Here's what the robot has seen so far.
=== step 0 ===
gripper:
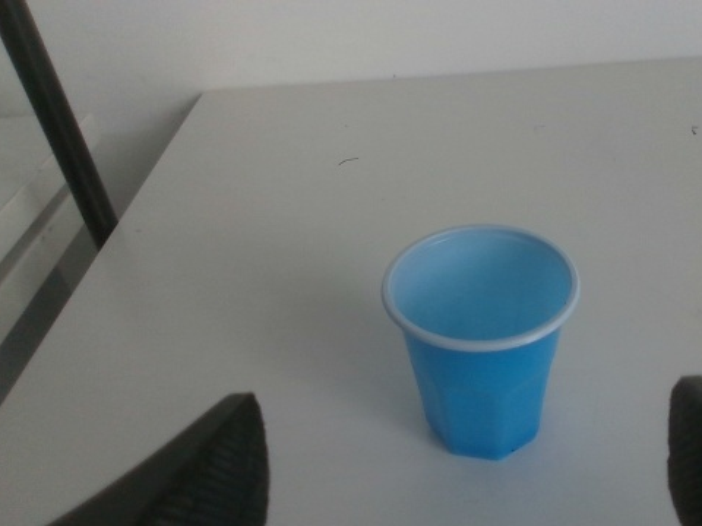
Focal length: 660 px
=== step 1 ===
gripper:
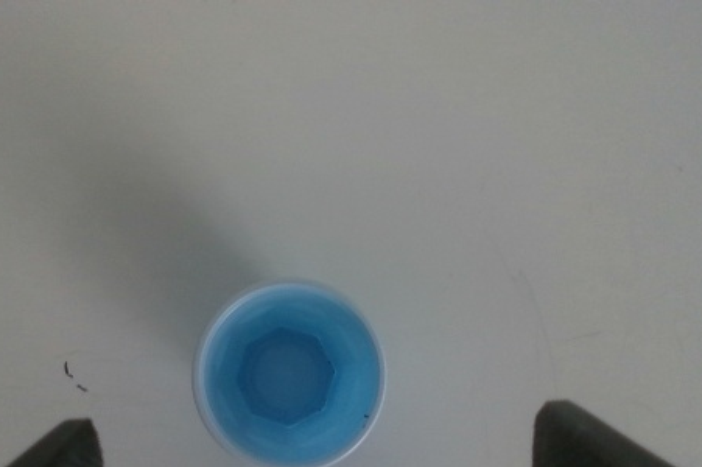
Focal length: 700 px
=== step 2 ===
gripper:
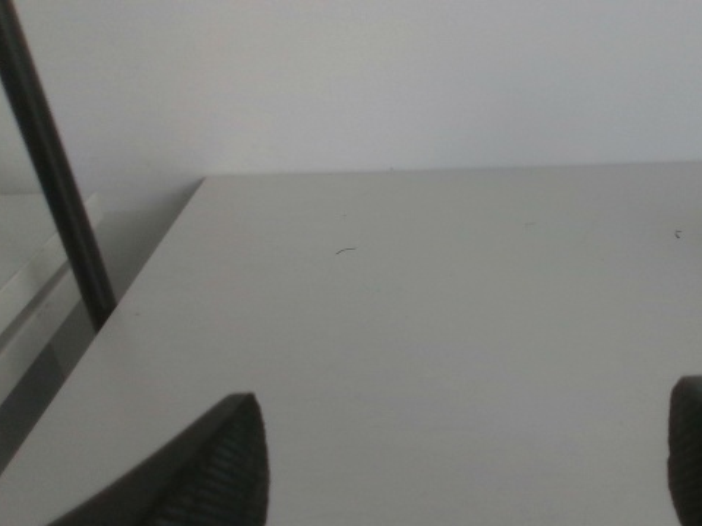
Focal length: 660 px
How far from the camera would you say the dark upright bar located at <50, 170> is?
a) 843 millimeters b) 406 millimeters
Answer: b) 406 millimeters
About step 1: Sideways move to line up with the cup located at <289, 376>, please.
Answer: 10 millimeters left
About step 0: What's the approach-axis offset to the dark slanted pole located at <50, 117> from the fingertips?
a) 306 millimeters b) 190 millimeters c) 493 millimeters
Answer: a) 306 millimeters
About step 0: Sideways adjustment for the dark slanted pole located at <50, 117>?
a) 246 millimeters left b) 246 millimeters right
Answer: a) 246 millimeters left
